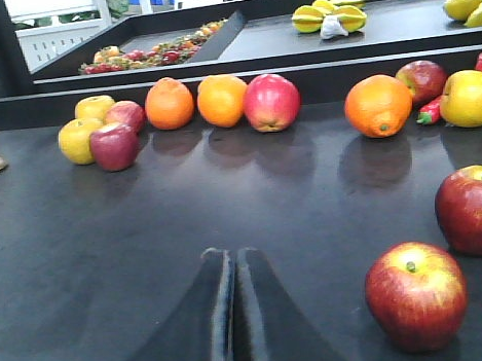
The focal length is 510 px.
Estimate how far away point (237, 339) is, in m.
0.103
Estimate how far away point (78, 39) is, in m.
1.831
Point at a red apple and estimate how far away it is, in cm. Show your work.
Location: (415, 284)
Edges: (383, 330), (454, 259)
Span in the image = sqrt((454 - 383)^2 + (330 - 259)^2) = 100 px
Physical span ≈ 7.8 cm
Distance from the camera = focal length * physical span / span in the image = 510 * 7.8 / 100 = 39.8 cm
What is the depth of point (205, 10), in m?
1.768
